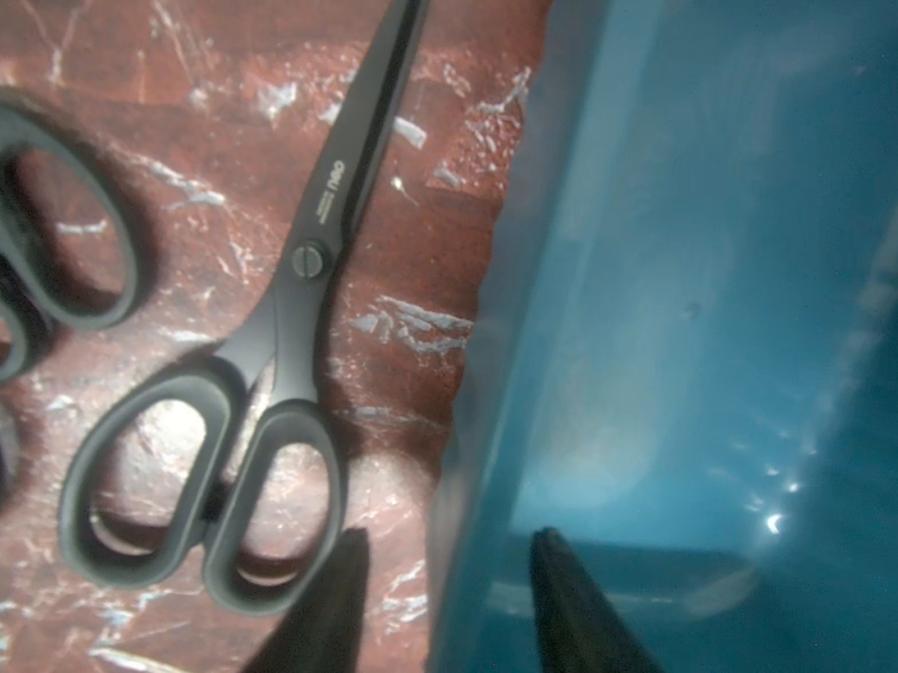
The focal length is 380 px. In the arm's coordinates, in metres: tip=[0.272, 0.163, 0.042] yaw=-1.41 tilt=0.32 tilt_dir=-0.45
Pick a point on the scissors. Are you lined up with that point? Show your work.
Scissors: pixel (212, 384)
Going straight down, the gripper lands at: (433, 476)
Offset right in the image ≈ -0.059 m
Offset up in the image ≈ 0.036 m
Image right, in the arm's axes = (cos(yaw), sin(yaw)) = (cos(-1.41), sin(-1.41)) = (0.160, -0.987)
Image up, in the arm's axes = (-sin(yaw), cos(yaw)) = (0.987, 0.160)
Move = offset right × image right + offset up × image up = -0.059 × (0.160, -0.987) + 0.036 × (0.987, 0.160) = (0.026, 0.064) m
Goal = tip + move = (0.272, 0.163) + (0.026, 0.064) = (0.298, 0.227) m
Length of the move = √(0.026² + 0.064²) = 0.069 m
Lined up (within 0.02 m)? 0.069 ≥ 0.02, so no
